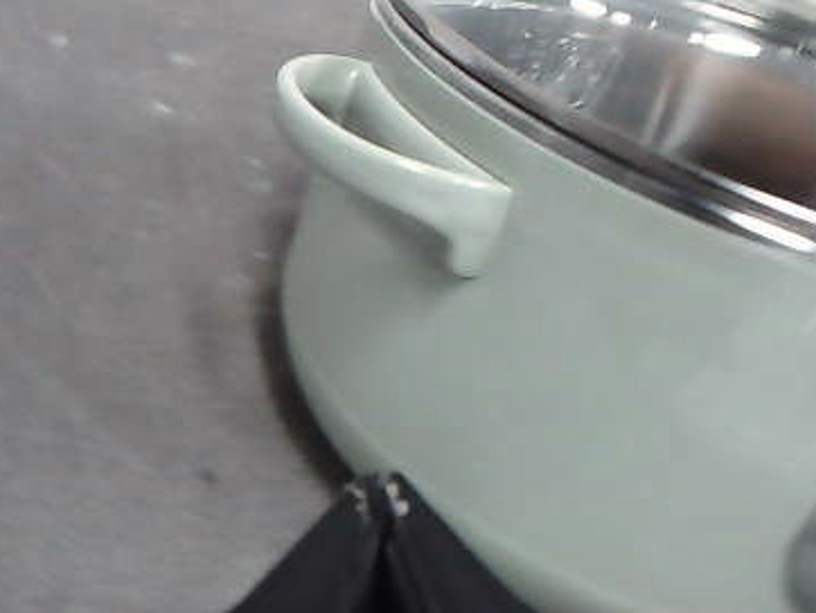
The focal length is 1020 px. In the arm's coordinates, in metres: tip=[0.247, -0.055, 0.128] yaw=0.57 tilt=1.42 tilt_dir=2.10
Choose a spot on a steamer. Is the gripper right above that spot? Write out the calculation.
Steamer: at (634, 415)
Spot straight below the gripper: below the picture
Gap right in the picture ≈ 0.068 m
Gap up in the picture ≈ 0.084 m
Picture right, in the arm's axes = (cos(yaw), sin(yaw)) = (cos(0.57), sin(0.57)) = (0.842, 0.540)
Picture up, in the arm's axes = (-sin(yaw), cos(yaw)) = (-0.540, 0.842)
Move = gap right × picture right + gap up × picture up = 0.068 × (0.842, 0.540) + 0.084 × (-0.540, 0.842) = (0.012, 0.107) m
New position = tip + move = (0.247, -0.055) + (0.012, 0.107) = (0.259, 0.052) m
Length of the move = √(0.012² + 0.107²) = 0.108 m
Lined up (within 0.02 m)? 0.108 ≥ 0.02, so no
